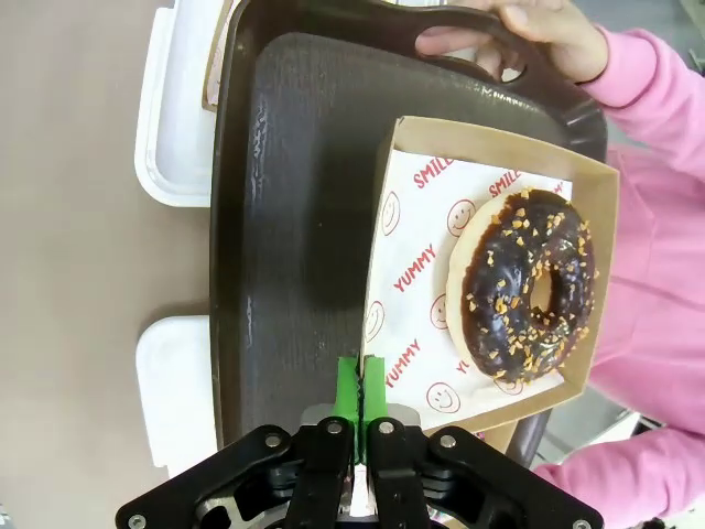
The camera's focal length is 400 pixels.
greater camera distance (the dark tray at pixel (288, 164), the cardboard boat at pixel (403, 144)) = the dark tray
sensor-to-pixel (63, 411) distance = 33.8 centimetres
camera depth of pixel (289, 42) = 17.5 centimetres
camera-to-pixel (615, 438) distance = 116.8 centimetres
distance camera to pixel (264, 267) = 20.3 centimetres
